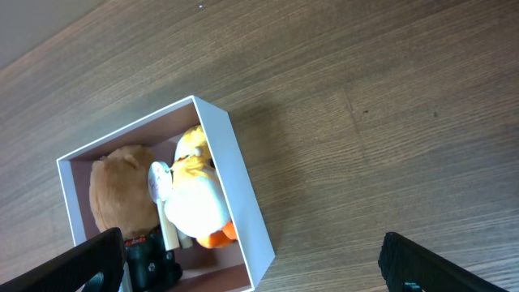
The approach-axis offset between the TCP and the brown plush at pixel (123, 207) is 15.8cm.
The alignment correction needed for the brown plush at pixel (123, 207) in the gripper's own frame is 14.7cm left and 10.9cm down.
